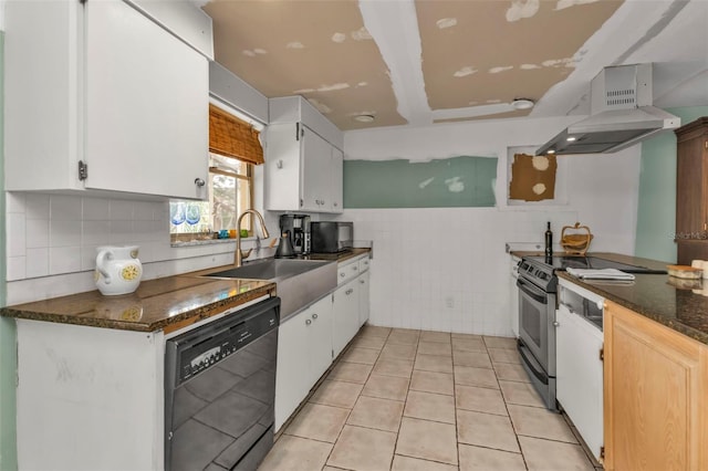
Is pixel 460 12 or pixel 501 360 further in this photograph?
pixel 501 360

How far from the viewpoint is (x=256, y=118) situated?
2617 millimetres

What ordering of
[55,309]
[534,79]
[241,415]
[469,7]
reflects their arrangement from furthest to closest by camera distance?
[534,79], [469,7], [241,415], [55,309]

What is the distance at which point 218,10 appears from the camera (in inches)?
64.1

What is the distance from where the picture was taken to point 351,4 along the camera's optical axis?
161 centimetres

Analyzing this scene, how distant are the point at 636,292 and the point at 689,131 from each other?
8.20 feet

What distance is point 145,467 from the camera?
993 mm

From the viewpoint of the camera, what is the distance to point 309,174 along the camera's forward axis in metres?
2.94

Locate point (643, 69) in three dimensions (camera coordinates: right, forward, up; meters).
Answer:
(1.93, 2.20, 1.11)

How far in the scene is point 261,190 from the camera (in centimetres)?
278

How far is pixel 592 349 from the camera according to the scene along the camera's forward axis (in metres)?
1.58

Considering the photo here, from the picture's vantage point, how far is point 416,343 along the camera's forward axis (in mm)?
3307

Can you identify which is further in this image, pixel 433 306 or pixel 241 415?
pixel 433 306

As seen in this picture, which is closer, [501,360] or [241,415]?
[241,415]

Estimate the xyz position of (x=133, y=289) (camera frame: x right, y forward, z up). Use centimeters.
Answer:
(-91, 136, -22)

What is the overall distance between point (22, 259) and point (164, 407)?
2.61 ft

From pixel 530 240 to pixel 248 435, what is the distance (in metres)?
3.11

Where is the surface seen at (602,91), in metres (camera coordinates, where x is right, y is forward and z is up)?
(1.72, 2.28, 1.00)

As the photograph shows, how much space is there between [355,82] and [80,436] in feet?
8.17

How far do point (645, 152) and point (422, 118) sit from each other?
211cm

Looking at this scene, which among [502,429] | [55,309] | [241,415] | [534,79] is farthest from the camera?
[534,79]

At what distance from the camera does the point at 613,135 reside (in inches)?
90.2

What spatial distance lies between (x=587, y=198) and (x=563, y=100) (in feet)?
3.37
